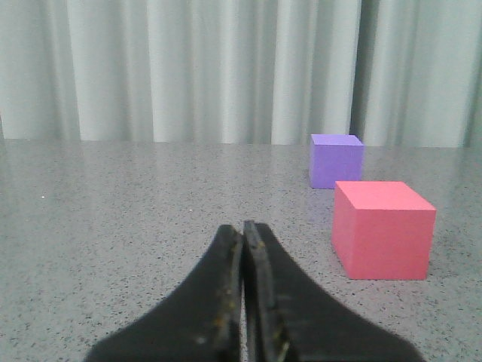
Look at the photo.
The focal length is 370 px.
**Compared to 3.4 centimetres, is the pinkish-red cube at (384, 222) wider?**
Yes.

